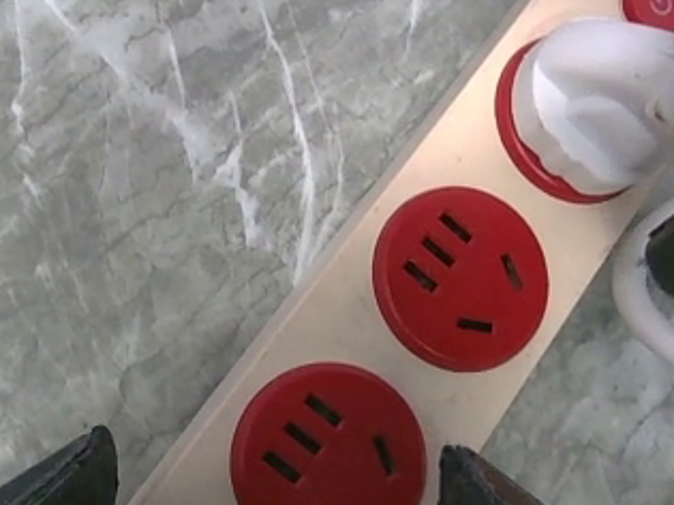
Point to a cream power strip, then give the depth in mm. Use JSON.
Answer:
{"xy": [527, 163], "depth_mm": 175}

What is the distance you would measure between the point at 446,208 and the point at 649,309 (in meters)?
0.049

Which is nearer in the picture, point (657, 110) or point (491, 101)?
point (657, 110)

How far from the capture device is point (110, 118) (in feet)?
0.605

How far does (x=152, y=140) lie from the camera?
0.186 metres

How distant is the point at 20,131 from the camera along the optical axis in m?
0.178

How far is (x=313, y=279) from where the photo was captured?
16.1 cm

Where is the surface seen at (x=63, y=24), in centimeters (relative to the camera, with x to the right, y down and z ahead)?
(-5.9, -4.9, 18.7)

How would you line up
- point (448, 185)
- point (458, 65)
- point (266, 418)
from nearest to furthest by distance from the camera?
1. point (266, 418)
2. point (448, 185)
3. point (458, 65)

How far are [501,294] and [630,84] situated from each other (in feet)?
0.146

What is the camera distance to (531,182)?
177 mm

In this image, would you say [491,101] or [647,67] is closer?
[647,67]

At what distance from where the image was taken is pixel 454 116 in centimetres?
17.7

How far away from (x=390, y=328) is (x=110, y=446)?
5.6 cm

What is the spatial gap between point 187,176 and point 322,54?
0.045 meters

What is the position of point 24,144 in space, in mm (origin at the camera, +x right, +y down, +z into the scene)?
(-66, -22, 178)

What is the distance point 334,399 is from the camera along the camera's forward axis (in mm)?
152

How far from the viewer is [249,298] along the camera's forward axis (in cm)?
18.3
